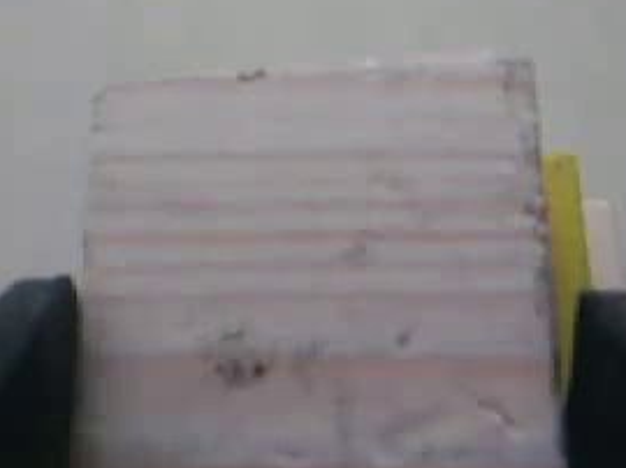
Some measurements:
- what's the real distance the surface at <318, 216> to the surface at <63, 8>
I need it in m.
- Approximately 0.255 metres
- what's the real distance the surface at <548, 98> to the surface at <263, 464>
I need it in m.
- Approximately 0.221 metres
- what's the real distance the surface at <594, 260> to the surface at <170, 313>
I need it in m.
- Approximately 0.125 metres
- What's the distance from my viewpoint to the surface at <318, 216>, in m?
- Approximately 0.118 metres
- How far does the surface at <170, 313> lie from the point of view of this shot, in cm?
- Approximately 11.9 centimetres
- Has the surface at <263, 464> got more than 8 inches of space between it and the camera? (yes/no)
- No
